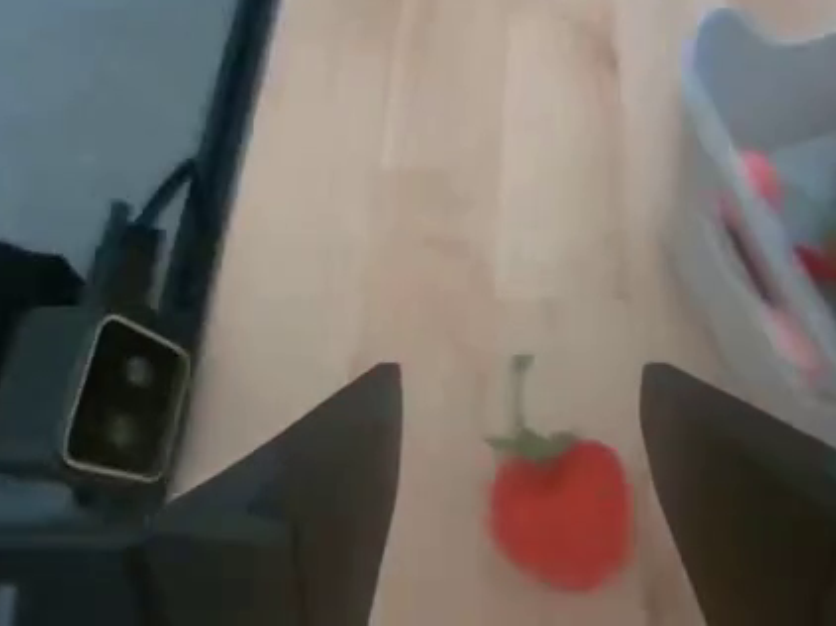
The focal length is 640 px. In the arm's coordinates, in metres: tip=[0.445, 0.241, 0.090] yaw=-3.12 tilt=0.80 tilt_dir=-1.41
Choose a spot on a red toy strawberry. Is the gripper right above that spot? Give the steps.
Red toy strawberry: at (561, 494)
Where the gripper would land: (549, 450)
Error right in the picture ~ 0.003 m
Error up in the picture ~ -0.012 m
Picture right, in the arm's axes = (cos(yaw), sin(yaw)) = (cos(-3.12), sin(-3.12)) = (-1.000, -0.022)
Picture up, in the arm's axes = (-sin(yaw), cos(yaw)) = (0.022, -1.000)
Move = error right * picture right + error up * picture up = 0.003 * (-1.000, -0.022) + (-0.012) * (0.022, -1.000) = (-0.003, 0.012) m
Goal = tip + move = (0.445, 0.241) + (-0.003, 0.012) = (0.442, 0.253) m
Length of the move = sqrt((-0.003)**2 + 0.012**2) = 0.012 m
Lined up (within 0.02 m)? 0.012 < 0.02, so yes
